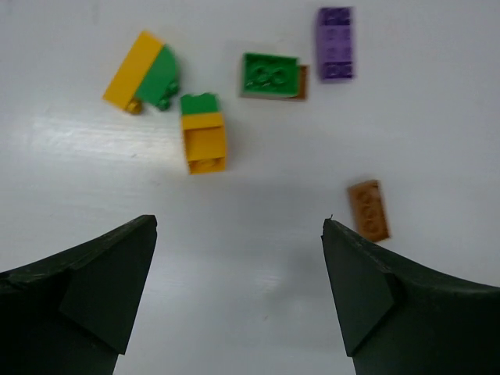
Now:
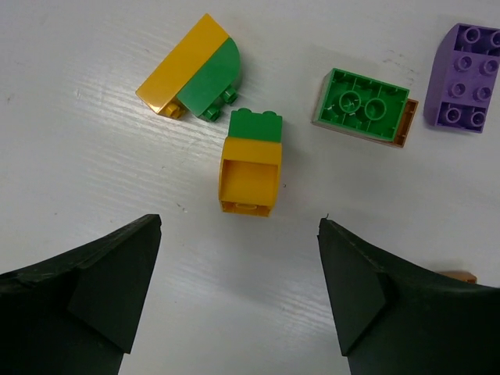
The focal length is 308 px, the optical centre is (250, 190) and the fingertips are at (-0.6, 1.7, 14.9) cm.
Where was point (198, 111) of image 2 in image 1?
[153, 103]
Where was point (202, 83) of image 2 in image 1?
[152, 82]
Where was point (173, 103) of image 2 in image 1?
[134, 100]
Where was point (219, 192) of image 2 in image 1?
[186, 155]
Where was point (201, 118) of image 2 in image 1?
[156, 109]
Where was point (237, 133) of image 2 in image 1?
[188, 111]
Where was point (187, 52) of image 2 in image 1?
[135, 61]
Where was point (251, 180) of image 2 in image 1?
[206, 141]
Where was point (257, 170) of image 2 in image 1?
[208, 133]
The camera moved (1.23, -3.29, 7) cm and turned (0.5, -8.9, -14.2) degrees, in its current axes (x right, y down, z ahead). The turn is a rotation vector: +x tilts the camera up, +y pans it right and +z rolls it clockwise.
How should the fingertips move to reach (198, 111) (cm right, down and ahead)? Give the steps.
Match in image 1: (153, 103)
Lens distortion: small
Corrected for the turn = (153, 103) rotated by (-0.5, 8.9, 14.2) degrees = (226, 94)
Parallax in x = 226 - 198 = 28 px
Pixels from centre = 226 - 250 = -24 px
Depth = (focal length * move right - pixels from centre * move ahead) / parallax = (308 * 1.23 - (-24) * 7) / 28 = (378.84 - (-168)) / 28 = 546.84 / 28 = 19.5 cm
Right of the camera = (x - centre x) * depth / focal length = (198 - 250) * 19.5 / 308 = -3.3 cm
Down from the camera = (y - centre y) * depth / focal length = (111 - 190) * 19.5 / 308 = -5.0 cm
From the fingertips = (right, down, depth) - fingertips = (-3.3, -5.0, 19.5) - (-0.6, 1.7, 14.9) = (-2.7, -6.7, 4.6) cm
Is that point where the fingertips would close? no
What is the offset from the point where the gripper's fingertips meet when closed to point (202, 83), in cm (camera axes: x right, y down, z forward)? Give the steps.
Match in image 1: (152, 82)
Lens distortion: small
Corrected for the turn = (152, 82) rotated by (-0.5, 8.9, 14.2) degrees = (230, 74)
Parallax in x = 230 - 202 = 28 px
Pixels from centre = 230 - 250 = -20 px
Depth = (focal length * move right - pixels from centre * move ahead) / parallax = (308 * 1.23 - (-20) * 7) / 28 = (378.84 - (-140)) / 28 = 518.84 / 28 = 18.5 cm
Right of the camera = (x - centre x) * depth / focal length = (202 - 250) * 18.5 / 308 = -2.9 cm
Down from the camera = (y - centre y) * depth / focal length = (83 - 190) * 18.5 / 308 = -6.4 cm
From the fingertips = (right, down, depth) - fingertips = (-2.9, -6.4, 18.5) - (-0.6, 1.7, 14.9) = (-2.3, -8.1, 3.6) cm
Is that point where the fingertips would close? no
